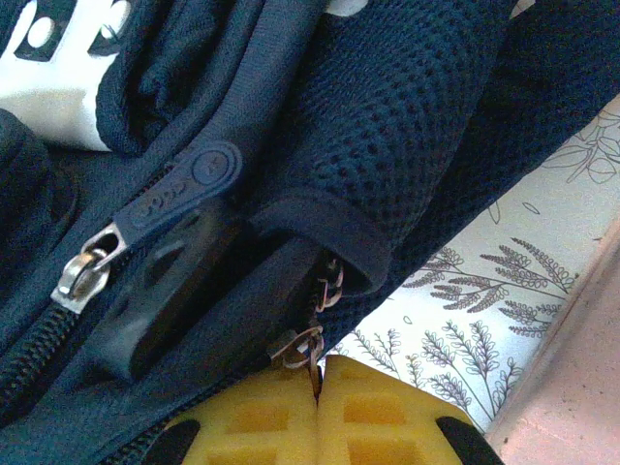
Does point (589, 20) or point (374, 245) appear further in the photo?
point (589, 20)

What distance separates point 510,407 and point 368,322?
6.3 cm

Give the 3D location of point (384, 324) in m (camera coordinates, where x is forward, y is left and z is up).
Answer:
(0.165, -0.031, -0.040)

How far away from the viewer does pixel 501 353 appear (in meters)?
0.148

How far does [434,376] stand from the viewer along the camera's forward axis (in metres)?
0.155

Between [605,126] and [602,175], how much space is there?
0.020m

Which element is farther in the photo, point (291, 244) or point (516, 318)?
point (516, 318)

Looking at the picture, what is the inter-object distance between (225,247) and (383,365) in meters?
0.116

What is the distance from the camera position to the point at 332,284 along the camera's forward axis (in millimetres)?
81

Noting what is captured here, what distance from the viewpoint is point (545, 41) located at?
5.22 inches

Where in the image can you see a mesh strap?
[387,126]

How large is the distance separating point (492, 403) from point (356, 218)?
117 mm

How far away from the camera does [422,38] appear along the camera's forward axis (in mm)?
87

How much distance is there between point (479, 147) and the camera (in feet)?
0.423

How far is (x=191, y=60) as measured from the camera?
124 millimetres

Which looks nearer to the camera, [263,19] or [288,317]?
[288,317]

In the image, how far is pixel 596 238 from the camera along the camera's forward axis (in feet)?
0.464

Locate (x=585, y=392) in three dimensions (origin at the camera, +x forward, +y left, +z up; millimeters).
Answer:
(136, -100, -59)
